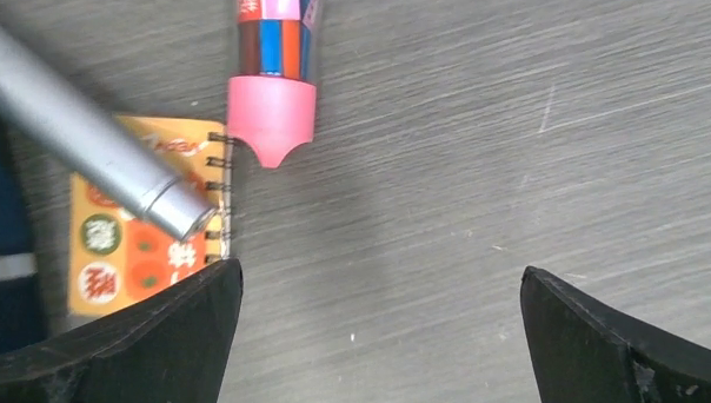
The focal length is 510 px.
How far is the point at (11, 140) from where the picture was taken? Answer: 27.8 cm.
Can you tell if the point at (5, 368) is closer to the camera than the point at (592, 87)? Answer: Yes.
Let me check the distance from the point at (120, 171) to the point at (487, 141). Answer: 18.5 cm.
The point at (120, 171) is how far from the camera? Answer: 24.2 cm.
what's the real distance the point at (650, 185) to the point at (11, 140) Answer: 34.8 cm.
What's the camera depth reading for the point at (487, 141)? Answer: 27.7 cm.
From this vantage point, how far off is the point at (310, 114)? Answer: 24.6 cm.
Tell me the distance between the point at (592, 87) and the point at (310, 114). Answer: 15.7 cm.
